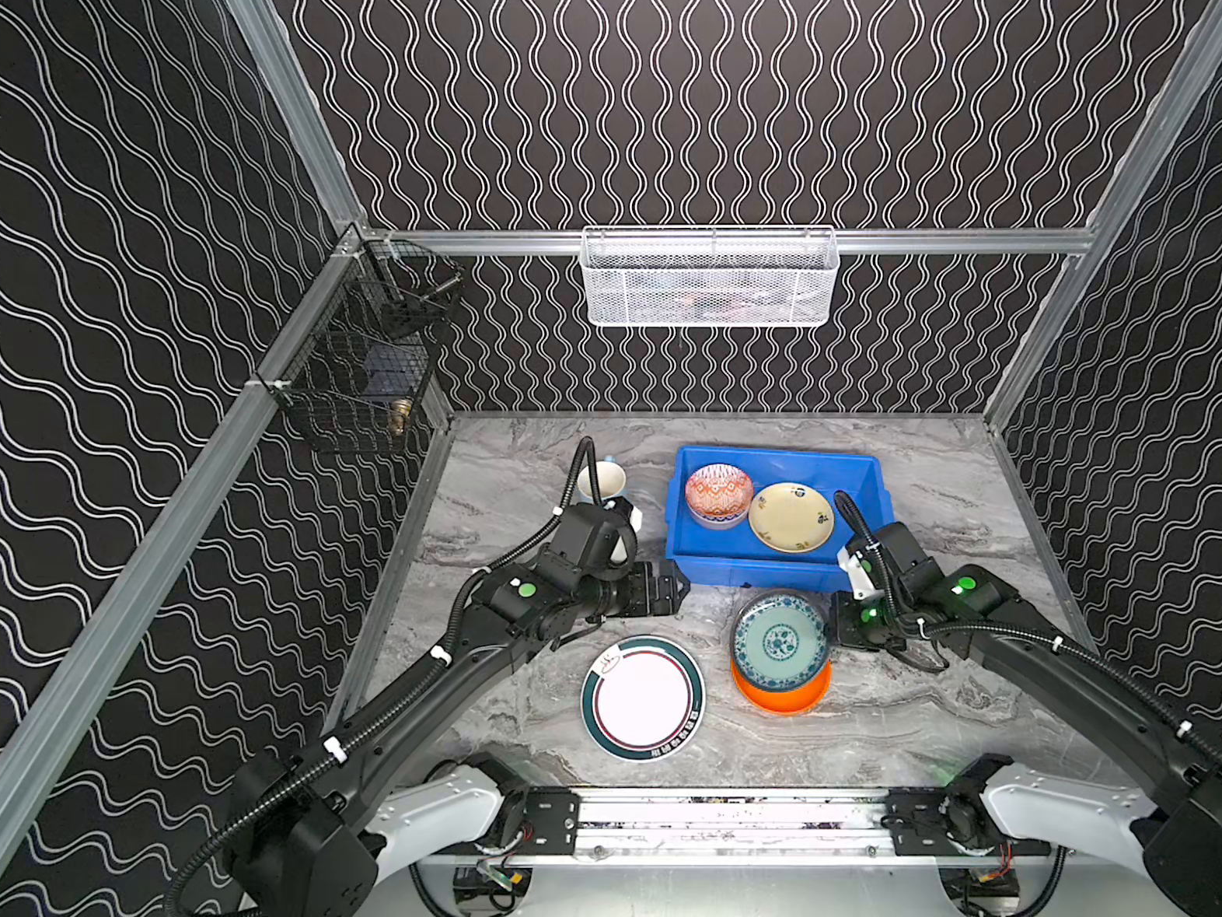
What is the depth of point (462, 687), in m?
0.480
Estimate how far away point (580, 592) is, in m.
0.614
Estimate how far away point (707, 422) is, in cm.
121.7
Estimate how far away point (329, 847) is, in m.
0.381
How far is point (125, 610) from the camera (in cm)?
52.5
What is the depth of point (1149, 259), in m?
0.847
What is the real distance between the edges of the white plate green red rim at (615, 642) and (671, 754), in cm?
18.0
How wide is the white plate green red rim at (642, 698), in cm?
17.9
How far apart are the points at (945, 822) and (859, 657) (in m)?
0.236
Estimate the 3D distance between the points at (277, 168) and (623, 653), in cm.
82.5
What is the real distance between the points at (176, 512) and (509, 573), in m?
0.358
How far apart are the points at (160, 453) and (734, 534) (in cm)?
75.5
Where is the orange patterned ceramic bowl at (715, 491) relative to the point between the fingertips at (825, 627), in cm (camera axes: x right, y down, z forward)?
-14.2, -18.3, 23.5
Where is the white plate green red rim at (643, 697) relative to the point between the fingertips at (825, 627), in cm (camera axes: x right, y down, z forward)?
-25.7, 11.3, 4.0
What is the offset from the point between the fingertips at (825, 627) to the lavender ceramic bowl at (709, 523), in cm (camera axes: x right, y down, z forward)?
-15.6, -13.2, 16.8
